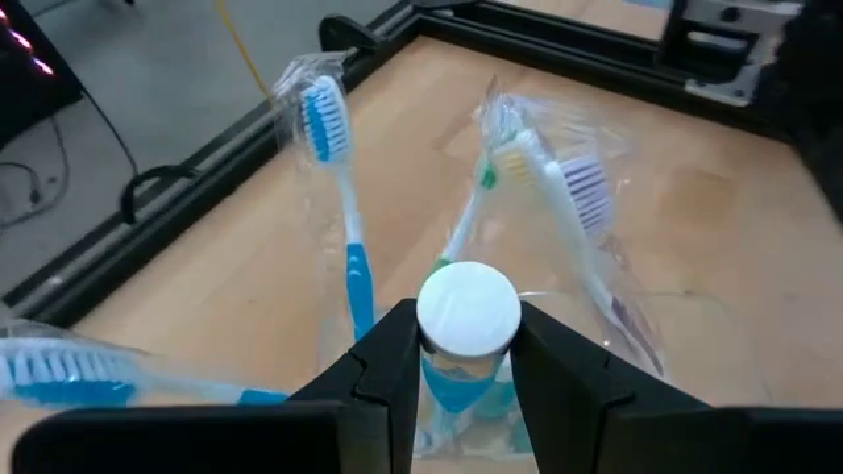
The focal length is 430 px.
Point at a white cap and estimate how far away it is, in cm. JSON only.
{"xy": [469, 303], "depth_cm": 9.3}
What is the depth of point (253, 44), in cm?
208.6
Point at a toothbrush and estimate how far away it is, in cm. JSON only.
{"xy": [326, 119], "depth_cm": 13.1}
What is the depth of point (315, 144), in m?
0.13
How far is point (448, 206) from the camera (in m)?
0.33
